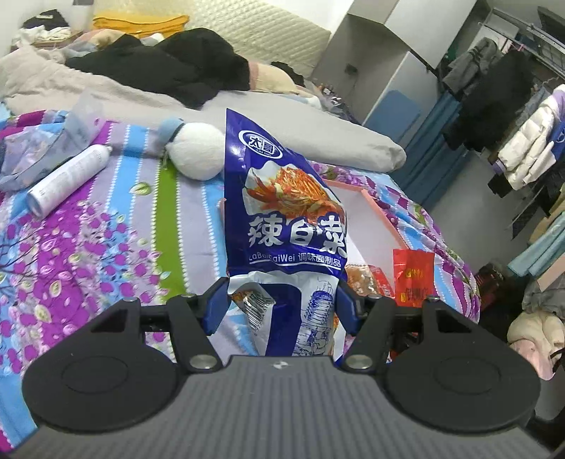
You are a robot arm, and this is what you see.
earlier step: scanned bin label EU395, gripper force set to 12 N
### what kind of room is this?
It looks like a bedroom, with a bed and clothes hanging on the right.

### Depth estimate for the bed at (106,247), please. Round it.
About 37 cm.

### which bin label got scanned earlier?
EU395

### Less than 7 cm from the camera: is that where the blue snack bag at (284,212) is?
No.

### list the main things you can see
gripper, snack bag, patterned cloth, white cylinder, open box, bedding, hanging clothes

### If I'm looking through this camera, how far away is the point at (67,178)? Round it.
About 36 cm.

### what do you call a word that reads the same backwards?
It's called a palindrome.

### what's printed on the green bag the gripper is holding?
the bag is blue, not green

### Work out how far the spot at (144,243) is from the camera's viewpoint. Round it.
About 41 cm.

